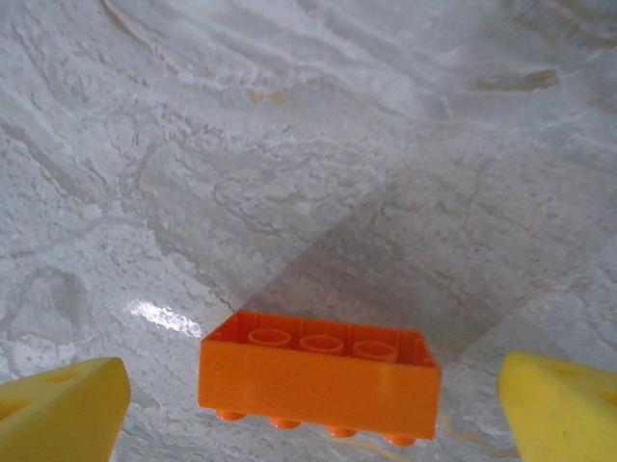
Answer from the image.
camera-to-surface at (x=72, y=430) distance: 7.4 cm
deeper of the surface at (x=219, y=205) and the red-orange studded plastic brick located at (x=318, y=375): The surface at (x=219, y=205)
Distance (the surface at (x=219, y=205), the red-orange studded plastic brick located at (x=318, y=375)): 6.7 cm
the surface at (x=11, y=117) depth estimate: 13.9 cm
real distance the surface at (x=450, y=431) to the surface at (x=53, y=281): 15.2 cm
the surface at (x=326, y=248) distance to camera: 12.8 cm
